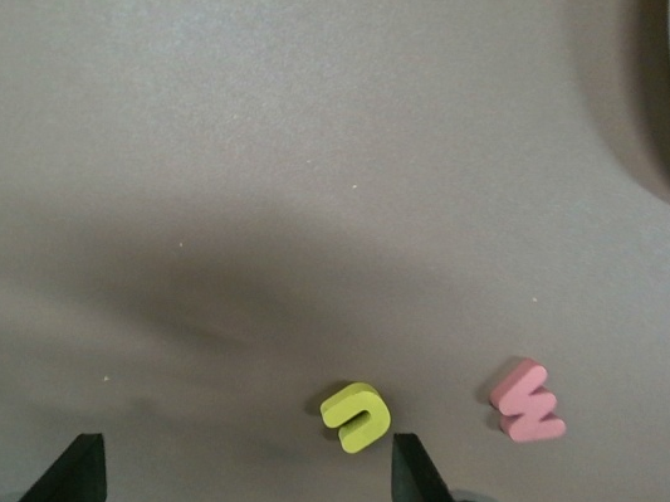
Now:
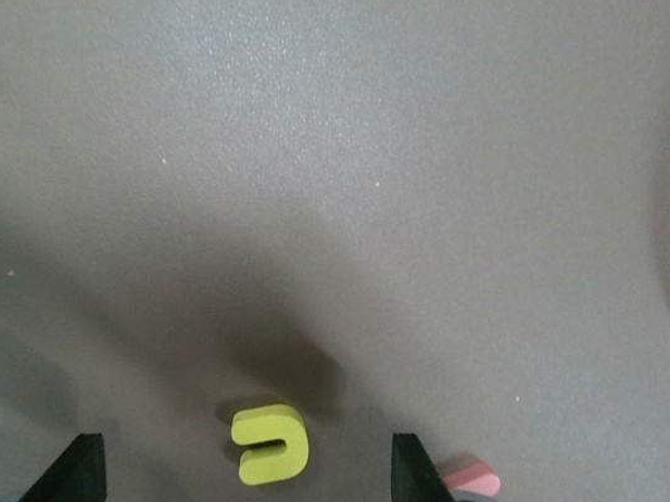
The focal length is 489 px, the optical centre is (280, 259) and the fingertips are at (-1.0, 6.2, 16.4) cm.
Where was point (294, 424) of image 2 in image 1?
[369, 395]
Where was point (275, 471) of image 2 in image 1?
[370, 434]
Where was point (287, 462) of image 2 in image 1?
[375, 425]
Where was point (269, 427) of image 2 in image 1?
[351, 405]
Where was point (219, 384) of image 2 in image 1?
[299, 388]
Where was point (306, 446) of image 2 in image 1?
[385, 408]
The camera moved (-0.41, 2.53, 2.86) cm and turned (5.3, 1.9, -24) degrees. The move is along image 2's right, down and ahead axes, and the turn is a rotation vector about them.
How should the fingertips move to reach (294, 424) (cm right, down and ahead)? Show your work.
In image 1: (369, 395)
Lens distortion: small
With the camera's turn undone = (369, 395) rotated by (-5.3, -1.9, 24) degrees = (281, 465)
Parallax in y = 465 - 424 = 41 px
Pixels from centre = 465 - 259 = 206 px
Depth = (focal length * move down - pixels from centre * move ahead) / parallax = (489 * 2.53 - 206 * 2.86) / 41 = (1237.17 - 589.16) / 41 = 648.01 / 41 = 15.8 cm
Right of the camera = (x - centre x) * depth / focal length = (294 - 280) * 15.8 / 489 = 0.5 cm
Down from the camera = (y - centre y) * depth / focal length = (424 - 259) * 15.8 / 489 = 5.3 cm
From the fingertips = (right, down, depth) - fingertips = (0.5, 5.3, 15.8) - (-1.0, 6.2, 16.4) = (1.5, -0.9, -0.6) cm
Is that point where the fingertips would close? yes
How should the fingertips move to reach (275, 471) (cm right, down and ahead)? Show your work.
In image 1: (370, 434)
Lens distortion: small
With the camera's turn undone = (370, 434) rotated by (-5.3, -1.9, 24) degrees = (266, 504)
Parallax in y = 504 - 471 = 33 px
Pixels from centre = 504 - 259 = 245 px
Depth = (focal length * move down - pixels from centre * move ahead) / parallax = (489 * 2.53 - 245 * 2.86) / 33 = (1237.17 - 700.7) / 33 = 536.47 / 33 = 16.3 cm
Right of the camera = (x - centre x) * depth / focal length = (275 - 280) * 16.3 / 489 = -0.2 cm
Down from the camera = (y - centre y) * depth / focal length = (471 - 259) * 16.3 / 489 = 7.1 cm
From the fingertips = (right, down, depth) - fingertips = (-0.2, 7.1, 16.3) - (-1.0, 6.2, 16.4) = (0.8, 0.9, -0.1) cm
Is that point where the fingertips would close? yes
